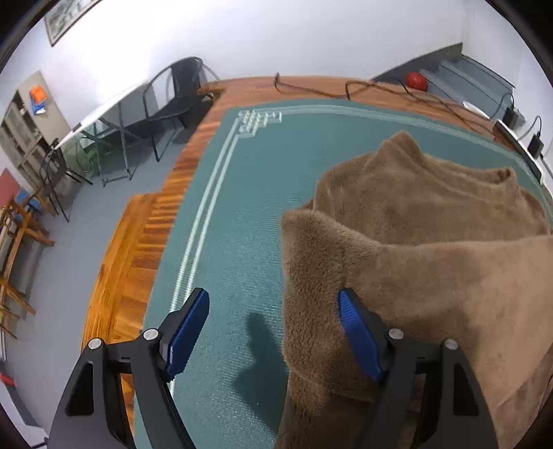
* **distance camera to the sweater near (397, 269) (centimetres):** 12.1
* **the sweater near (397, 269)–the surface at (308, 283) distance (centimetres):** 6.2
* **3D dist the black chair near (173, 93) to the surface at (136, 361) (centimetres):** 214.1
